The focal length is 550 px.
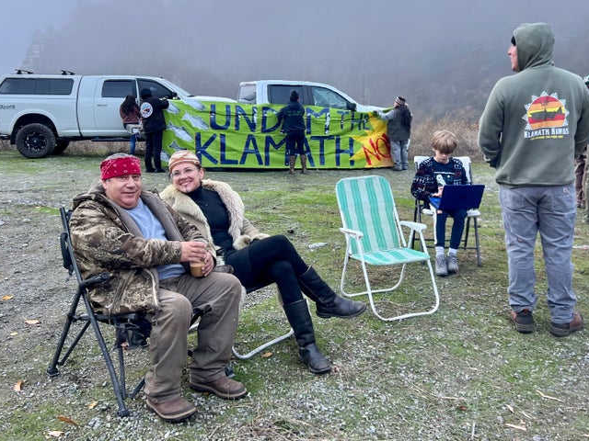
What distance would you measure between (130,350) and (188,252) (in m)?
1.00

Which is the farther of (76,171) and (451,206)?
(76,171)

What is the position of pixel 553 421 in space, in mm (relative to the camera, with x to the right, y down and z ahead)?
(1366, 1060, 2880)

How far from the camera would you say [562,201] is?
371cm

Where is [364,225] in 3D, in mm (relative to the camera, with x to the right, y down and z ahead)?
(609, 44, 4731)

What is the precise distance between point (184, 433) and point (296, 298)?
106 centimetres

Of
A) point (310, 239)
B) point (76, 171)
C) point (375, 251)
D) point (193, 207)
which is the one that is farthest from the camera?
point (76, 171)

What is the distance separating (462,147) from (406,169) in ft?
10.7

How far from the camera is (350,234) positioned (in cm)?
438

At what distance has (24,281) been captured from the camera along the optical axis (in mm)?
4926

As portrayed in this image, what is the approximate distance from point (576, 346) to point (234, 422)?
2.40 m

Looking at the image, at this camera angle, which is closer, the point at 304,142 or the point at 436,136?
the point at 436,136

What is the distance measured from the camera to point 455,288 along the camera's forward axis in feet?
15.5

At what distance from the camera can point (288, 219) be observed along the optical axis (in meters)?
7.13

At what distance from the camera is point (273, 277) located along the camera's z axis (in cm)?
345

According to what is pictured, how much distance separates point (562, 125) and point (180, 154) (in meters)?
2.58

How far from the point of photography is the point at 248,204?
319 inches

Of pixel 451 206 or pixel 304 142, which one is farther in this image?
pixel 304 142

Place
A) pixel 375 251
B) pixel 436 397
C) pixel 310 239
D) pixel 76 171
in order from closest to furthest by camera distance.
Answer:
pixel 436 397 < pixel 375 251 < pixel 310 239 < pixel 76 171

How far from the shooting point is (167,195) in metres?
3.72

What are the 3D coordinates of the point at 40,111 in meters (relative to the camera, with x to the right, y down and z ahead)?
(-5.71, -2.46, 12.37)

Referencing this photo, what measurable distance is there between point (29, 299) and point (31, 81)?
379 inches

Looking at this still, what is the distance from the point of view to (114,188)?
3.12 meters
